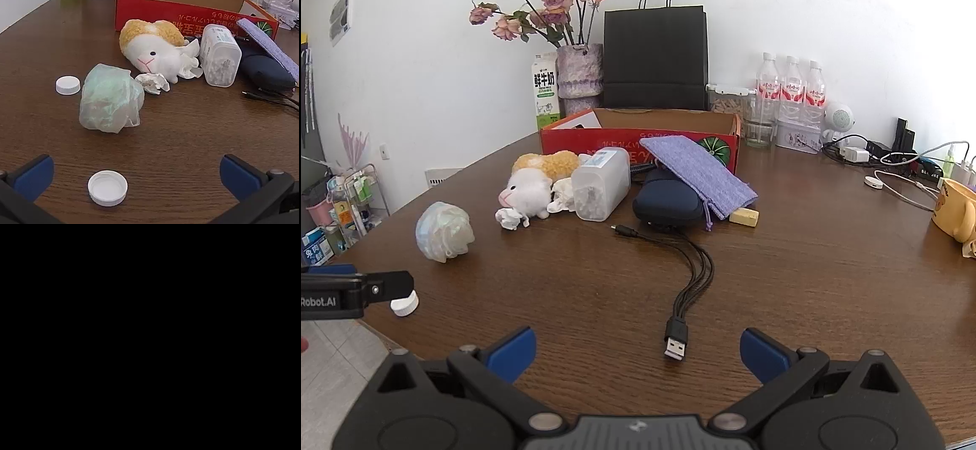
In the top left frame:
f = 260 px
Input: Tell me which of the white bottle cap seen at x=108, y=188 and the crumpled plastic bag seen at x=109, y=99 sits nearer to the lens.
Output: It's the white bottle cap.
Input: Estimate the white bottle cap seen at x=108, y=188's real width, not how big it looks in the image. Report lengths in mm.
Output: 30 millimetres
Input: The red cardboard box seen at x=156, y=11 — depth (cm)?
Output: 46.6 centimetres, roughly.
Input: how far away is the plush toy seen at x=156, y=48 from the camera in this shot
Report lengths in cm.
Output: Roughly 32.5 centimetres from the viewpoint.
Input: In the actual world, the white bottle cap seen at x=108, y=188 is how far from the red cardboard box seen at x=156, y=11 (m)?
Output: roughly 0.359 metres
